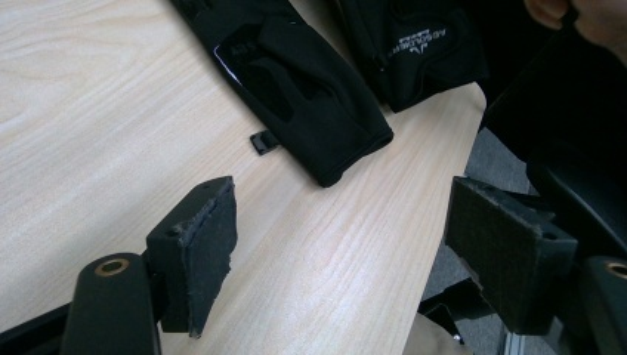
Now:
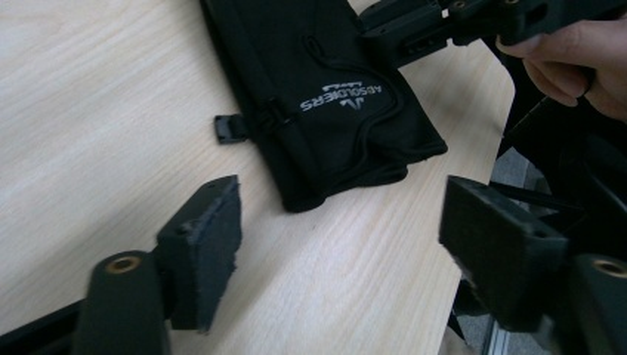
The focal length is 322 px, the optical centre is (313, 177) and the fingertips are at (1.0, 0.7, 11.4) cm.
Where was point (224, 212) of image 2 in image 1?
[217, 213]
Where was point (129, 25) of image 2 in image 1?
[137, 75]
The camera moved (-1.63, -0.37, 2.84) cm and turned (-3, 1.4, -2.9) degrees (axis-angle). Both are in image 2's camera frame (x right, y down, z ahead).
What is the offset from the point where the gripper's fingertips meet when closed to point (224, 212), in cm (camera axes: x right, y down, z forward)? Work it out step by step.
Match in image 1: (217, 213)
Lens distortion: small
With the camera's turn undone = (217, 213) rotated by (3, -1.4, 2.9) degrees = (207, 191)
Disparity in y = 191 - 212 = -21 px
Pixels from centre = 191 - 177 = 14 px
Depth = (focal length · move down - pixels from centre · move ahead) / disparity = (322 · (-0.37) - 14 · 2.84) / (-21) = (-119.14 - 39.76) / (-21) = -158.9 / (-21) = 7.6 cm
Right of the camera = (x - centre x) · depth / focal length = (224 - 313) · 7.6 / 322 = -2.1 cm
Down from the camera = (y - centre y) · depth / focal length = (212 - 177) · 7.6 / 322 = 0.8 cm
Offset = (right, down, depth) - fingertips = (-2.1, 0.8, 7.6) - (1.0, 0.7, 11.4) = (-3.1, 0.1, -3.8) cm
Is that point where the fingertips would close? maybe
